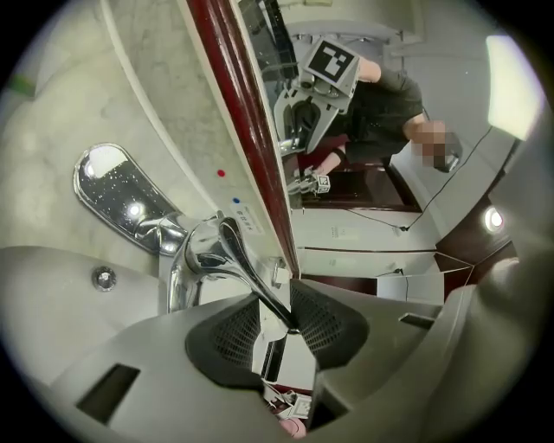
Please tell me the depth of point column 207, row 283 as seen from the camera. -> 21 centimeters.
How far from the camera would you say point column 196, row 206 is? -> 19 centimeters.
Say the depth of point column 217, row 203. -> 22 centimeters.
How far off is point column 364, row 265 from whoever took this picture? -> 72 centimeters.
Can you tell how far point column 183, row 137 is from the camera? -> 12 centimeters.
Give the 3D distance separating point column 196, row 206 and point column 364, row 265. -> 94 centimeters.
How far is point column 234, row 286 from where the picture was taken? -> 30 centimeters.
